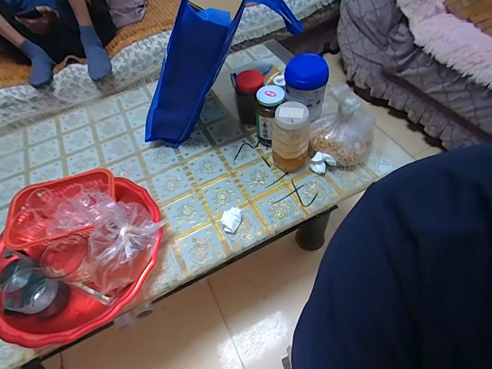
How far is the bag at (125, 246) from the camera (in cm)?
54.3
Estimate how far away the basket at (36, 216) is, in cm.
59.2
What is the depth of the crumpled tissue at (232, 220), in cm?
61.5
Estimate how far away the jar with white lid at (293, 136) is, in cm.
64.7
